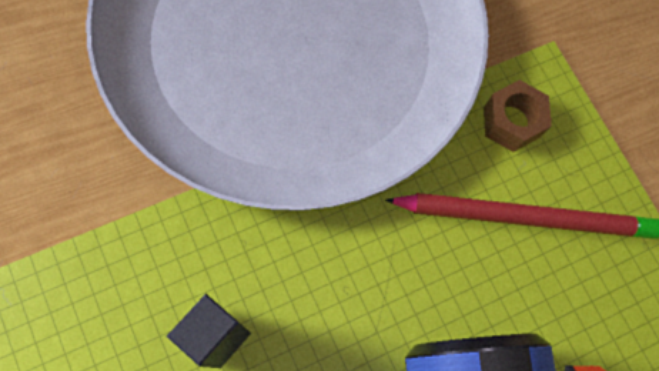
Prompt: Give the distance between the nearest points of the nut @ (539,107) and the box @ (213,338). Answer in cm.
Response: 13.8 centimeters.

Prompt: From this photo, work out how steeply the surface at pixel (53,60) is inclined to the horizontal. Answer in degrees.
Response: 0 degrees.

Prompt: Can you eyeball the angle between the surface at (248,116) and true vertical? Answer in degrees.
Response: 90 degrees.

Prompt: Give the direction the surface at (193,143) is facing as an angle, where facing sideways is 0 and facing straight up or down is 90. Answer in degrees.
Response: 69 degrees.

